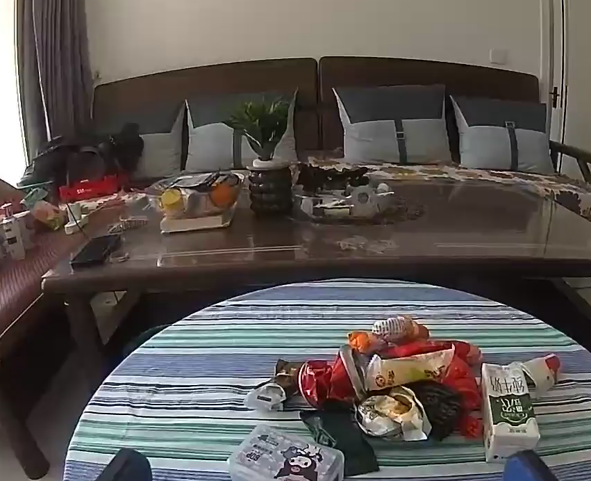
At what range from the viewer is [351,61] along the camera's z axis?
2.128m

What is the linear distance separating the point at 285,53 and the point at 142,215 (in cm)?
142.5

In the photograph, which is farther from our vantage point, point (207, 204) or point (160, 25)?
point (160, 25)

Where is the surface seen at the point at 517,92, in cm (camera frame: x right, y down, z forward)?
(121.4, -89.4, 209.0)

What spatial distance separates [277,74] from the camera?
2.163 m

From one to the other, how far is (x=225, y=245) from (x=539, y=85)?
7.204 ft

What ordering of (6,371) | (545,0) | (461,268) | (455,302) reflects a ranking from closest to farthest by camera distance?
(455,302)
(461,268)
(6,371)
(545,0)

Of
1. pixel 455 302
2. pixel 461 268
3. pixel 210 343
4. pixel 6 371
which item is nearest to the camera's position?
pixel 210 343

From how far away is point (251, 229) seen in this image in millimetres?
980

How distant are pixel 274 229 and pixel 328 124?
1.395 meters

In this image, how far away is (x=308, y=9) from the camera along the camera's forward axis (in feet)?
6.839

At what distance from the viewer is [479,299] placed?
668mm

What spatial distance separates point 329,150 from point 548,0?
5.474ft

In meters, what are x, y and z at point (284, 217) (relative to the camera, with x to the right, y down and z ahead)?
(-0.027, -0.056, 1.026)

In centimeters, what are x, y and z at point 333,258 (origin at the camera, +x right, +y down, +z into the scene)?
(7.0, 3.4, 78.7)

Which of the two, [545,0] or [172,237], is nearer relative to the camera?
[172,237]

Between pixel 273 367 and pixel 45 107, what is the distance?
217.5 centimetres

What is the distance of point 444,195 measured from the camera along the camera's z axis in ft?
3.972

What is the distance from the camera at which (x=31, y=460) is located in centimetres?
86.0

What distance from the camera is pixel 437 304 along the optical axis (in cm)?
66.0

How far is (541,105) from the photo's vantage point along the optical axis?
6.653 feet

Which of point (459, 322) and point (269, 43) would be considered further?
point (269, 43)

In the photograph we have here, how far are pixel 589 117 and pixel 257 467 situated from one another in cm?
351.0
